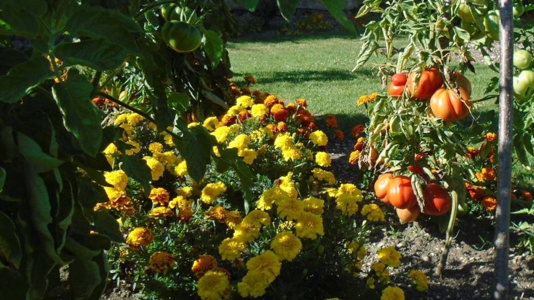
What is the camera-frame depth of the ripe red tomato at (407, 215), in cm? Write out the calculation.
Edge pixels: (396, 214), (420, 210)
Actual span across the view ~ 8.6 cm
Span in pixels = sqrt((420 - 396)**2 + (214 - 210)**2) = 24 px
Focal length ~ 570 px
Distance = focal length * actual span / span in pixels = 570 * 8.6 / 24 = 204.2 cm
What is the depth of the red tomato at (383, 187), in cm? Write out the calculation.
Edge pixels: (389, 172), (383, 202)
Actual span across the view ~ 10.8 cm
Span in pixels = sqrt((389 - 383)**2 + (202 - 172)**2) = 31 px
Distance = focal length * actual span / span in pixels = 570 * 10.8 / 31 = 198.6 cm
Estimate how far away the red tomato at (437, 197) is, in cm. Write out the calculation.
Edge pixels: (435, 183), (435, 216)
Actual span across the view ~ 11.5 cm
Span in pixels = 216 - 183 = 33 px
Distance = focal length * actual span / span in pixels = 570 * 11.5 / 33 = 198.6 cm
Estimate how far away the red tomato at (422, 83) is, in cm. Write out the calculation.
Edge pixels: (406, 83), (443, 83)
Actual span across the view ~ 11.6 cm
Span in pixels = 443 - 406 = 37 px
Distance = focal length * actual span / span in pixels = 570 * 11.6 / 37 = 178.7 cm
